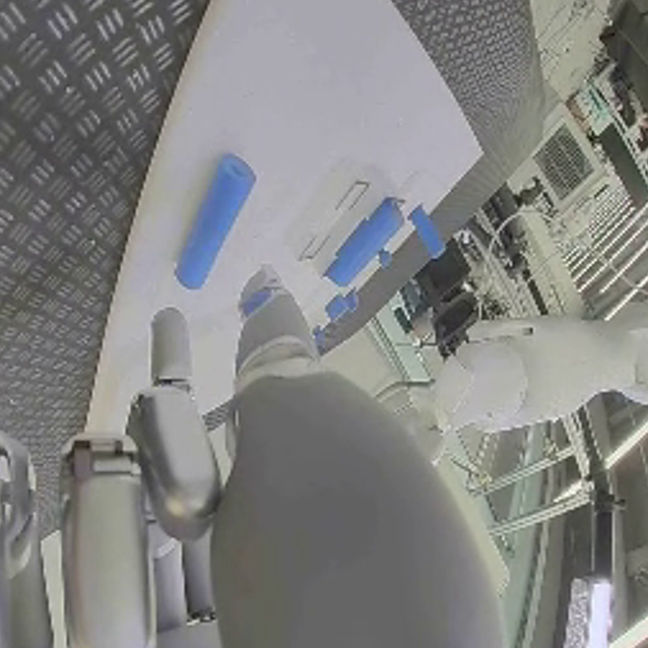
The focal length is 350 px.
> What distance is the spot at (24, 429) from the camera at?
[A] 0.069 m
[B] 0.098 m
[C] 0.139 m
C
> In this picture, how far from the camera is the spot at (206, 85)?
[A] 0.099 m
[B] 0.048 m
A
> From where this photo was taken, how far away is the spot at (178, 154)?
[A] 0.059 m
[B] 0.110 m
B
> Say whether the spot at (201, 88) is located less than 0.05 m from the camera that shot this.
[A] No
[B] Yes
A
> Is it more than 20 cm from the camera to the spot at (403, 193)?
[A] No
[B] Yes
B
